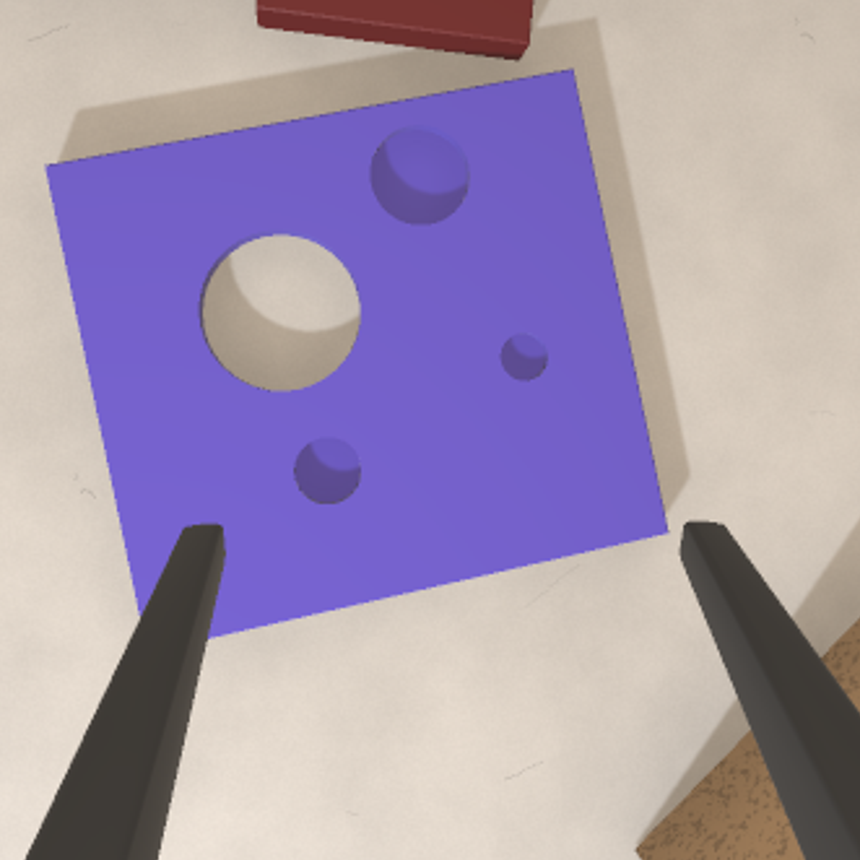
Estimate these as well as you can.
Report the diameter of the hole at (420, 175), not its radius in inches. 1 inch
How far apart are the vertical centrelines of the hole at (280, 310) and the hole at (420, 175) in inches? 2 inches
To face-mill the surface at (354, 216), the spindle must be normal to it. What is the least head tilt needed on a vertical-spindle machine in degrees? 0 degrees
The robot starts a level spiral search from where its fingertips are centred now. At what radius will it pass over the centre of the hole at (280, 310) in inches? 2 inches
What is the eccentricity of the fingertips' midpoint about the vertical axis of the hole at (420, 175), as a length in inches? 3 inches
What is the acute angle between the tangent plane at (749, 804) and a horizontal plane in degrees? 90 degrees
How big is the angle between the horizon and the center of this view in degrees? 83 degrees
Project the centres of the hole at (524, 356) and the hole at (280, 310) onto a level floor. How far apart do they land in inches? 2 inches
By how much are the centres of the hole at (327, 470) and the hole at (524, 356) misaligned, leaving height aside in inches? 2 inches
